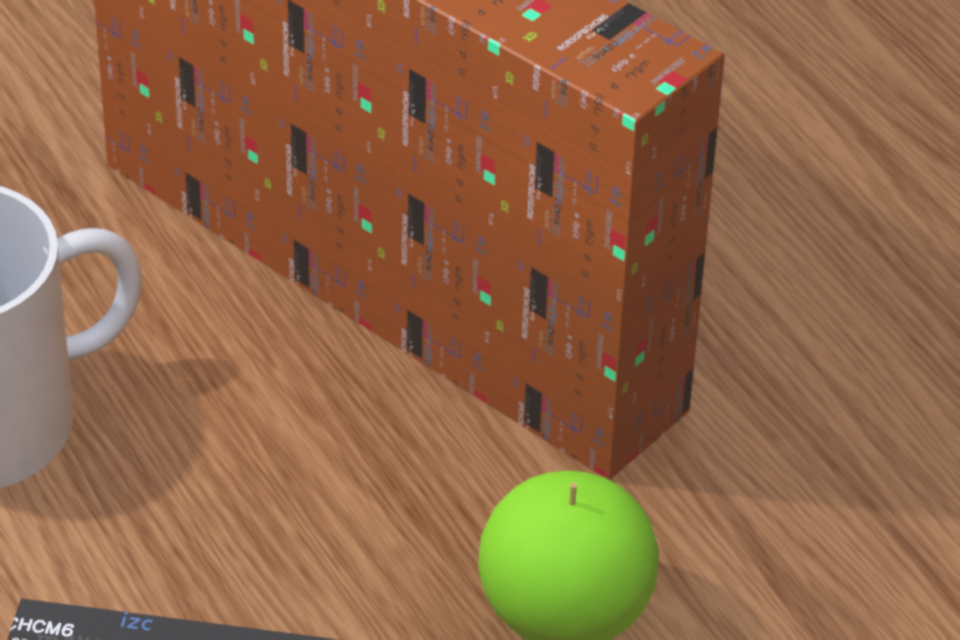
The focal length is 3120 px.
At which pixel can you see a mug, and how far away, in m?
(42, 330), 1.242 m

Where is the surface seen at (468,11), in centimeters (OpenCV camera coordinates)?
(-0.4, -11.8, 119.8)

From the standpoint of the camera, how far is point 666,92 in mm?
1166

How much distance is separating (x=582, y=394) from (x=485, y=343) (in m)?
0.052

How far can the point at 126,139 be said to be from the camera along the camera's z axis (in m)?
1.400

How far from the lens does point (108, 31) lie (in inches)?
53.66

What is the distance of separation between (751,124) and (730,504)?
0.243m

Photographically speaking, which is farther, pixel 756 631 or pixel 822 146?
pixel 822 146

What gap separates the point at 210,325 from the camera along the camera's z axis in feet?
4.431

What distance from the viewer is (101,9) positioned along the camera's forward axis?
4.453 ft

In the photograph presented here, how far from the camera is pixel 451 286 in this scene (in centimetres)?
129.0

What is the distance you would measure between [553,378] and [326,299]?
0.132m

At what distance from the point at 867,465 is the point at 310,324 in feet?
0.813

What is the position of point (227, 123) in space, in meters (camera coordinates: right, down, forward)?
(-0.108, -0.084, 1.338)

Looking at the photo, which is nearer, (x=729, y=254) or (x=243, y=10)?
(x=243, y=10)

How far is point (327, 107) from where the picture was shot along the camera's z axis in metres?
1.282

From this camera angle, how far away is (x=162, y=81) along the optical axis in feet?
4.446

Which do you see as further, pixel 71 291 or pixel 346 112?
pixel 71 291
